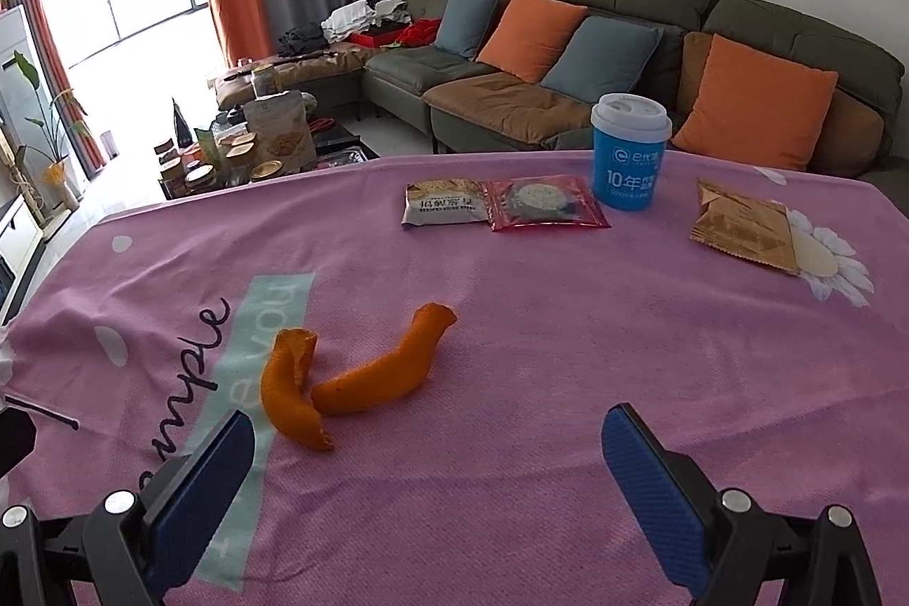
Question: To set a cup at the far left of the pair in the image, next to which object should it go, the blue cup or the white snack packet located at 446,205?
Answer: The white snack packet.

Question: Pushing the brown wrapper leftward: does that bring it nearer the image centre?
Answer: Yes.

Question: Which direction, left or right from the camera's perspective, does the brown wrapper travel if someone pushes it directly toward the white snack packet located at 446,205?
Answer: Left.

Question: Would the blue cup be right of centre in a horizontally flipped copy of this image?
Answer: No.

